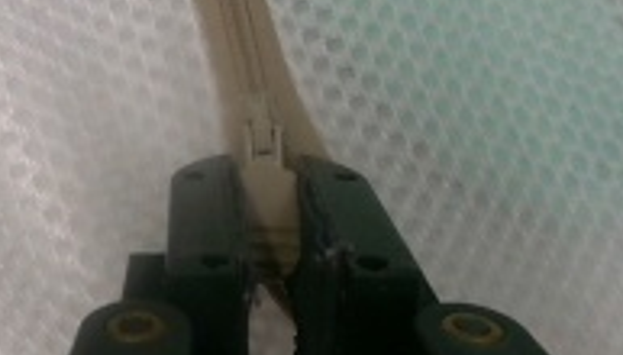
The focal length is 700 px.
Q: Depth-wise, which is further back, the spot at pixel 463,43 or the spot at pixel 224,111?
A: spot at pixel 463,43
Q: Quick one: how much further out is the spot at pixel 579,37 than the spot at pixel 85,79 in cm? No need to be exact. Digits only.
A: 3
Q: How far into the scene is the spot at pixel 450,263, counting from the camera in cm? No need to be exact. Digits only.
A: 14
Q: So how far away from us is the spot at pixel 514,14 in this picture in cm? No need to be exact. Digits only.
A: 16
